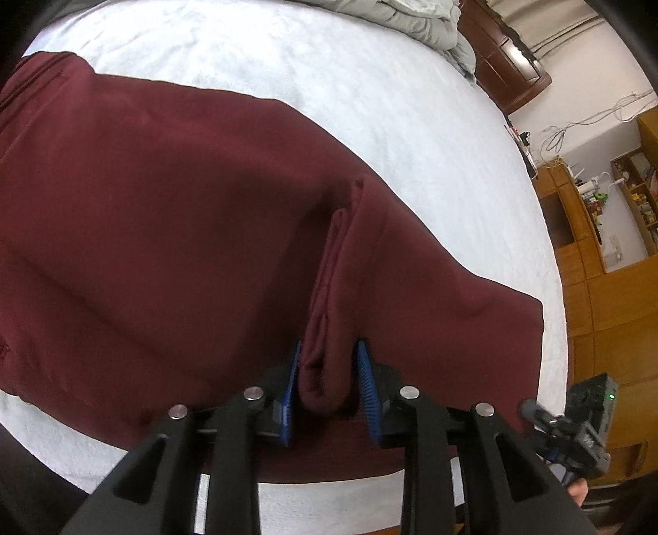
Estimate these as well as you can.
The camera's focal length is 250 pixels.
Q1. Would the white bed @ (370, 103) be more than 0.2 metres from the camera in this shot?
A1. Yes

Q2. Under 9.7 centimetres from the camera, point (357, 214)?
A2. No

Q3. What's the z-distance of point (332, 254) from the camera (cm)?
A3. 13.0 centimetres

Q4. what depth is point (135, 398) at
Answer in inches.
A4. 3.3 inches

